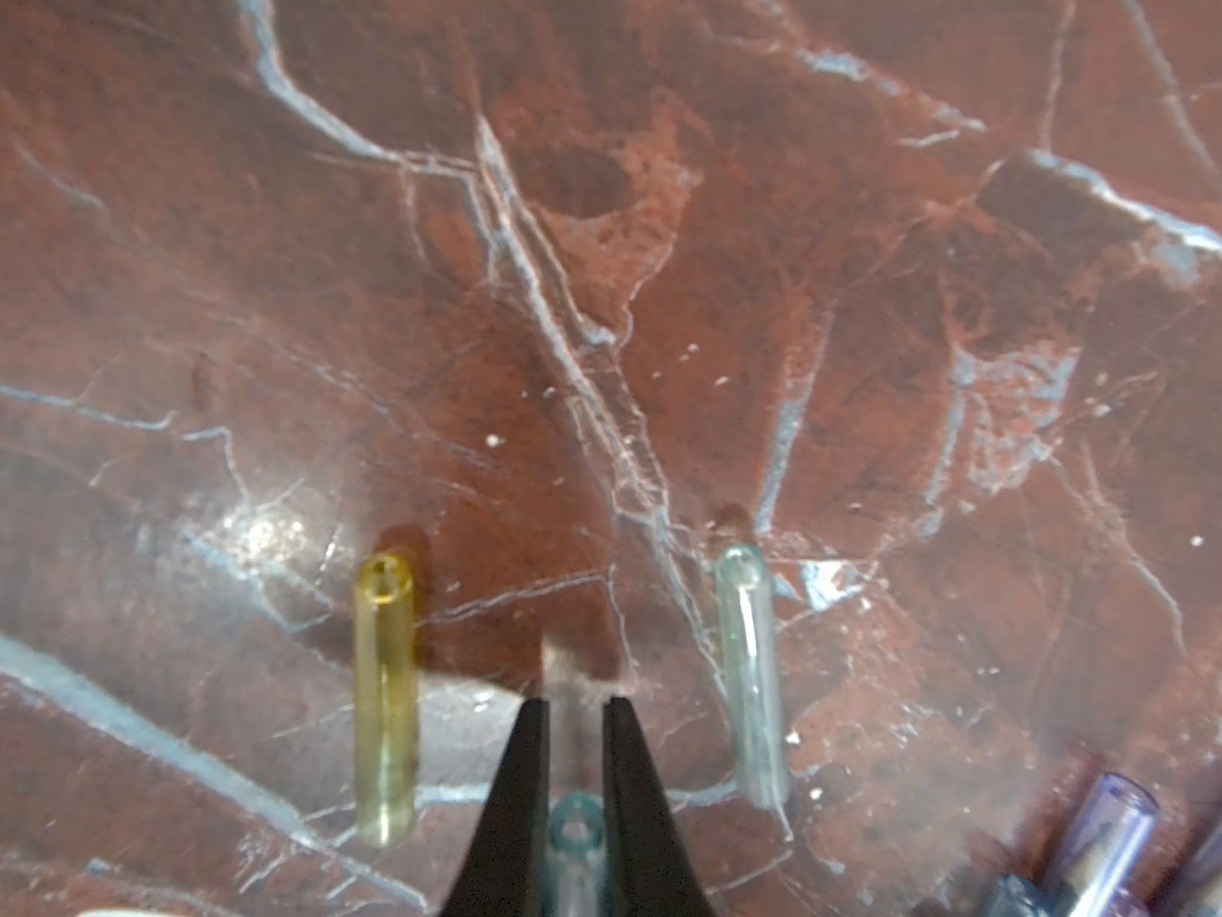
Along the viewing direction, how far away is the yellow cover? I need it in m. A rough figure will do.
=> Approximately 0.09 m.
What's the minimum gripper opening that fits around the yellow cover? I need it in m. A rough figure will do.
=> Approximately 0.01 m.
